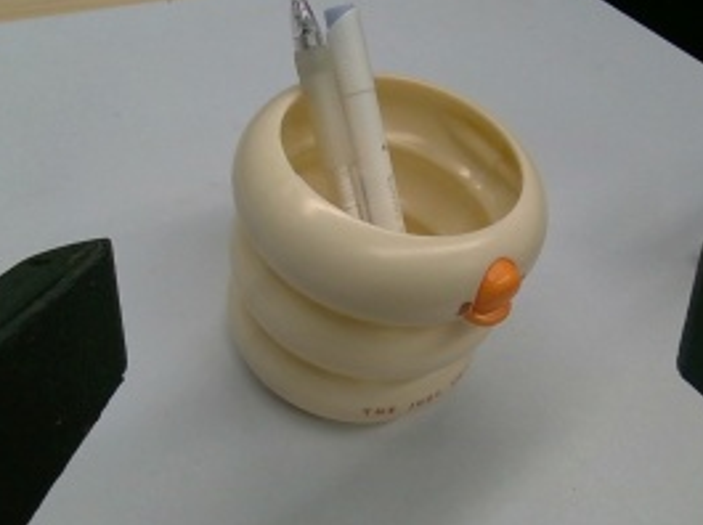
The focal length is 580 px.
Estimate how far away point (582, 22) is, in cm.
51.9
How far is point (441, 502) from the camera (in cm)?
20.9
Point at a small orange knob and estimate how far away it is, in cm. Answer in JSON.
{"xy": [492, 292], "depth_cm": 16.1}
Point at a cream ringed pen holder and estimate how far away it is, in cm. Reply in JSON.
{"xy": [385, 255], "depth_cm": 15.4}
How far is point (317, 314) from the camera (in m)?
0.173
